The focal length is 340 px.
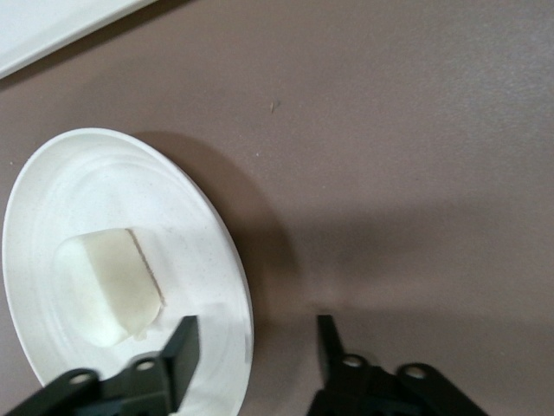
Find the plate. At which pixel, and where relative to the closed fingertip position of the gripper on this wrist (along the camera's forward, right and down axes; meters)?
(198, 225), offset (0.014, -0.032, -0.051)

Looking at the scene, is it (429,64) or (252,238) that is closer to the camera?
(429,64)

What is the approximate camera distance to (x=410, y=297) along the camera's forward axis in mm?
148

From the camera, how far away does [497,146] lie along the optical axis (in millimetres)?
127

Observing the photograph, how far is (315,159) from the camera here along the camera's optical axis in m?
0.16

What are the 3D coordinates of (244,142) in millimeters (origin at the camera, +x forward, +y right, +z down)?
(171, -18, -34)

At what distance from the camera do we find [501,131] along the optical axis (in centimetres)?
12.5

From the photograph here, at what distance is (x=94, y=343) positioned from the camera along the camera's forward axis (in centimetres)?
18.3

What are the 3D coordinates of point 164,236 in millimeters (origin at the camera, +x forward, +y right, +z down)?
(192, -66, 15)

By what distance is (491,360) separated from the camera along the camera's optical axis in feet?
0.45

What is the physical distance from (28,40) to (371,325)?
277mm

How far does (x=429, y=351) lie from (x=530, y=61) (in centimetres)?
12.1

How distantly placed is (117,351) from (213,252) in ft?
0.39

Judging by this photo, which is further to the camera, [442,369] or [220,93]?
[220,93]

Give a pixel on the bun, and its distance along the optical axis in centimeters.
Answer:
[107,286], 17.8 centimeters

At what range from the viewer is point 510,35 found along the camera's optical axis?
120mm

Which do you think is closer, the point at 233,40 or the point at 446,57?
the point at 446,57

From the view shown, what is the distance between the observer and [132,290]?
18.8 cm

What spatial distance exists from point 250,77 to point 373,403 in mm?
146
